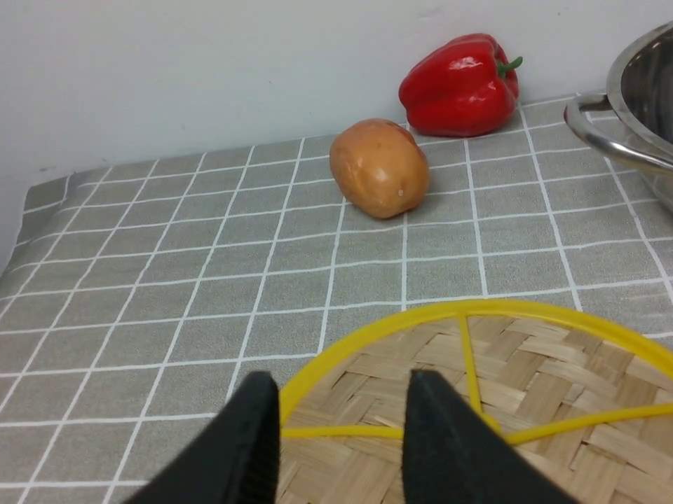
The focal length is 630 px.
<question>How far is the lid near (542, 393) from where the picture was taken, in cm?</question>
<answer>26.2 cm.</answer>
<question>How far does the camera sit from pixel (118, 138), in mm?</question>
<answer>612 mm.</answer>
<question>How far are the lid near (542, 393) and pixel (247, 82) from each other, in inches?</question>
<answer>15.9 in.</answer>
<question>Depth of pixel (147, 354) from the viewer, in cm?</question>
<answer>38.1 cm.</answer>
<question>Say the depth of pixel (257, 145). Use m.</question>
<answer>0.596 m.</answer>
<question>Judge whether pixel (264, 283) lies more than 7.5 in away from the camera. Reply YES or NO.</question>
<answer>YES.</answer>
